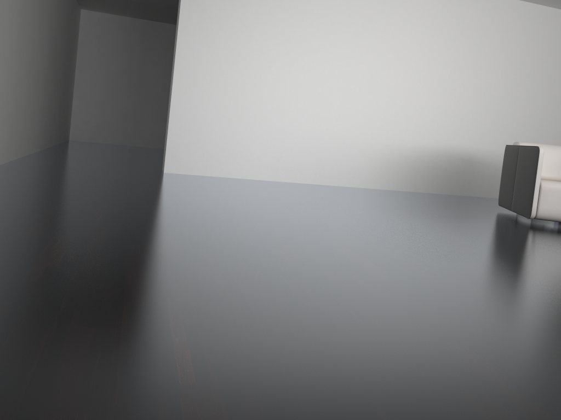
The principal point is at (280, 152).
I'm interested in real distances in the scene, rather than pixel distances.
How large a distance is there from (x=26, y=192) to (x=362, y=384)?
2.61m

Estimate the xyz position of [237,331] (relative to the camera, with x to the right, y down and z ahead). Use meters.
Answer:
(-0.12, 0.49, 1.31)

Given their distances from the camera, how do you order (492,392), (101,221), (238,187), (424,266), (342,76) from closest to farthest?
(492,392)
(424,266)
(101,221)
(238,187)
(342,76)

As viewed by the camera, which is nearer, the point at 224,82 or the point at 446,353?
the point at 446,353

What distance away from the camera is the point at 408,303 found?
169cm

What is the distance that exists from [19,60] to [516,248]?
4.40 meters

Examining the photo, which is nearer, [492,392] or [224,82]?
[492,392]

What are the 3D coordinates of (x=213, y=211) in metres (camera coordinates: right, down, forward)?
(-0.42, 0.38, 3.06)

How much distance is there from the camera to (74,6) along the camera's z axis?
7460 millimetres

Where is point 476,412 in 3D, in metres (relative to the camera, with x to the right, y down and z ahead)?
(0.42, 0.56, 1.03)

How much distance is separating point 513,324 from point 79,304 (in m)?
1.36

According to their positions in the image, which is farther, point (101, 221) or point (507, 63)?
point (507, 63)

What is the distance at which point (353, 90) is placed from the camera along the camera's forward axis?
5.47 m

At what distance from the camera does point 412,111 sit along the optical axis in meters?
5.70

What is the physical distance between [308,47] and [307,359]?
14.5ft

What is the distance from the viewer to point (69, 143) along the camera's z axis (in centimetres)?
772

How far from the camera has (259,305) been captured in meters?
1.51

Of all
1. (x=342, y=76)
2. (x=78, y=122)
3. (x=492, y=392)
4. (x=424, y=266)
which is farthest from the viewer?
(x=78, y=122)

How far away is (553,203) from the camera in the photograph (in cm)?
395

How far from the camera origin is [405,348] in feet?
4.32

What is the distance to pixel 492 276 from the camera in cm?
219

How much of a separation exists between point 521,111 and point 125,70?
6.36m

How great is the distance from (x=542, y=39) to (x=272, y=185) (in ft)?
13.3
